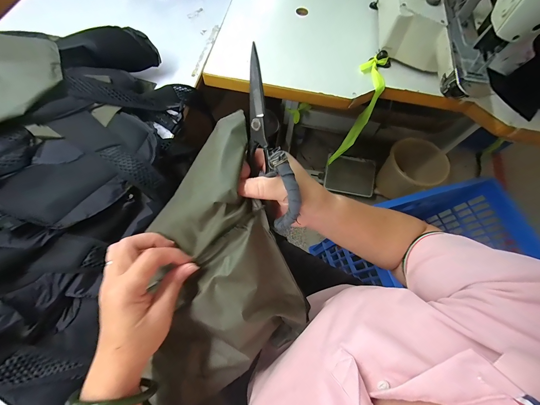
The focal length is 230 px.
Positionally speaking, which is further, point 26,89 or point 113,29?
point 113,29

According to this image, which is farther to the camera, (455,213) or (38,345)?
(455,213)

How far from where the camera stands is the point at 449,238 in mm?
307

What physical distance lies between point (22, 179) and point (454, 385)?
620mm

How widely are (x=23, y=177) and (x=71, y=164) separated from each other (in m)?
0.07

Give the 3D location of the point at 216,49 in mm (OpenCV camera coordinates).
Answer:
(-151, -433, 659)

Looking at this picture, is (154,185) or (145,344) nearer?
(145,344)

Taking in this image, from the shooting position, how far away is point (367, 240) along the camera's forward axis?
0.32 m

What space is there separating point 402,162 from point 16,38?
142.2cm

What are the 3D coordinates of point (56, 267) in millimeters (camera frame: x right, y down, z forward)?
(-358, 108, 389)

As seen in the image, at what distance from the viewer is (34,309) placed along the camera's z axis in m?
0.37

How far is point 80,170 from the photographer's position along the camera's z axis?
432 mm

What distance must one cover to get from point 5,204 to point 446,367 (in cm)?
60.2

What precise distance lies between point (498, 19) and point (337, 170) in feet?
2.77

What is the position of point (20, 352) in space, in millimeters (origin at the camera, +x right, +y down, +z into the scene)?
(-383, 230, 357)

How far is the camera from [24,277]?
38.2 centimetres

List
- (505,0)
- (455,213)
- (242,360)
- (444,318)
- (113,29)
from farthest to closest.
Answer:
(455,213)
(113,29)
(505,0)
(242,360)
(444,318)

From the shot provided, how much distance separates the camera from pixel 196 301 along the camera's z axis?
0.843 feet

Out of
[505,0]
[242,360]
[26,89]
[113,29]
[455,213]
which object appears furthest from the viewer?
[455,213]

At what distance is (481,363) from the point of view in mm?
142

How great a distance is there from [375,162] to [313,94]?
0.86 metres

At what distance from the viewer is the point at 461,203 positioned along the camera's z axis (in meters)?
1.00

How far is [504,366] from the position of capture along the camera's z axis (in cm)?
13.9
